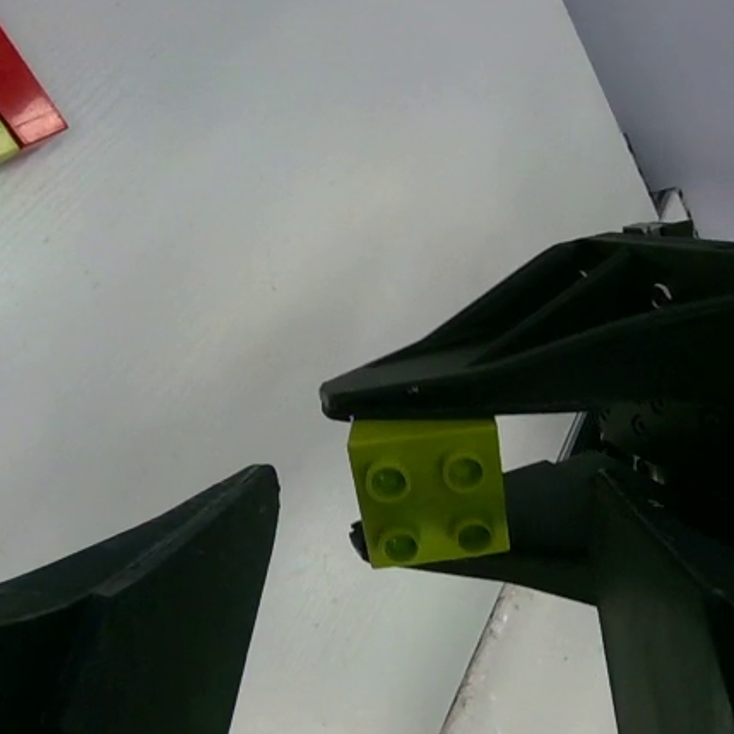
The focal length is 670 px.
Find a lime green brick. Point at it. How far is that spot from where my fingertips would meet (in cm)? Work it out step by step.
Where the fingertips would meet: at (427, 482), depth ≈ 14.9 cm
Lime green brick: at (430, 476), depth ≈ 13.8 cm
Forward = object depth - fingertip depth = 13.8 - 14.9 = -1.1 cm
Right of the fingertips ≈ 0.1 cm
Down from the fingertips ≈ -0.2 cm
Distance = sqrt(forward^2 + right^2 + down^2) = sqrt((-1.1)^2 + 0.1^2 + (-0.2)^2) = 1.1 cm
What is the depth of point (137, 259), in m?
0.305
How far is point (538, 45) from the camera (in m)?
0.535
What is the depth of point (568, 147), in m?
0.571
